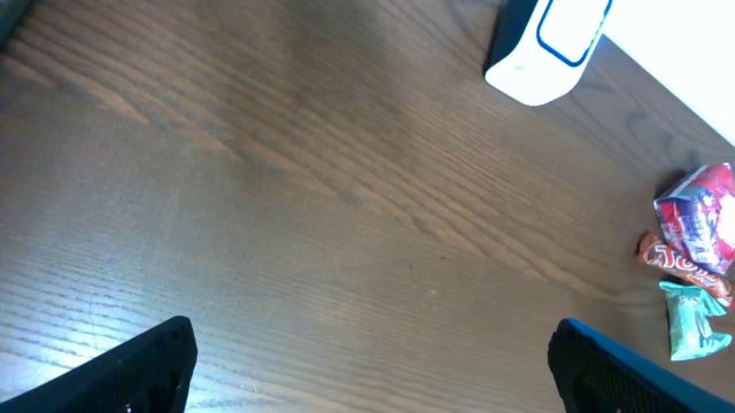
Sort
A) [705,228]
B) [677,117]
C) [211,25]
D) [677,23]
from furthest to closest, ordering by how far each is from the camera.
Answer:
[677,117], [705,228], [677,23], [211,25]

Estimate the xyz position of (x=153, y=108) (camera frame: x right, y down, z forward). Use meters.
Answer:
(-0.162, -0.074, 0.276)

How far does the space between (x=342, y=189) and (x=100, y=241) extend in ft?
0.615

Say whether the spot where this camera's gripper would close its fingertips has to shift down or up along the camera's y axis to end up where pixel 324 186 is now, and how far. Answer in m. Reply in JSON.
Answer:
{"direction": "up", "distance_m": 0.053}

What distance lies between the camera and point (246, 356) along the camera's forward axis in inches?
11.91

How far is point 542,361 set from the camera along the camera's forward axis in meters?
0.444

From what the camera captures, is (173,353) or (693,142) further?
(693,142)

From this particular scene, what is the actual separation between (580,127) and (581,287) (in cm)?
20.4

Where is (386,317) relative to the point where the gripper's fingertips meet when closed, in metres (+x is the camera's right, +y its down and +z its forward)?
(0.016, 0.071, 0.261)

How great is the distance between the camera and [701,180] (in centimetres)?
51.4

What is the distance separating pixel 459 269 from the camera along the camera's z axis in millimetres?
393

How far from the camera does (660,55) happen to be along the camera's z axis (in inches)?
19.69

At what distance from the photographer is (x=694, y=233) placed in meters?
0.499

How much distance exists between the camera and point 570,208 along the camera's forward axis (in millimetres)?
465

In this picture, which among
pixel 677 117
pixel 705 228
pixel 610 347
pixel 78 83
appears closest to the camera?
pixel 610 347

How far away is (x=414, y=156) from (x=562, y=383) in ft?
0.969

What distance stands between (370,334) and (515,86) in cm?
30.1

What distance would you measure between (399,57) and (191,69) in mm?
188

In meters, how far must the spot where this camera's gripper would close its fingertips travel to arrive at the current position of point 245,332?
0.240

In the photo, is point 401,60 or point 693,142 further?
point 693,142

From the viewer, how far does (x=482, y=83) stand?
16.06 inches

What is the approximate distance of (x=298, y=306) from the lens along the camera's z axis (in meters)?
0.321

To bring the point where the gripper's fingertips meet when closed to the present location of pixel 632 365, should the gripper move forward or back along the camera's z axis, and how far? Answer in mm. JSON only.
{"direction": "back", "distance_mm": 27}

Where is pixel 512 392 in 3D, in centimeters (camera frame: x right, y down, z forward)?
(16.3, 21.2, 42.4)

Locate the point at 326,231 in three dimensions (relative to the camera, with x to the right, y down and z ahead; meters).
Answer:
(-0.039, 0.021, 0.332)

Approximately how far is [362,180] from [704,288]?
513 millimetres
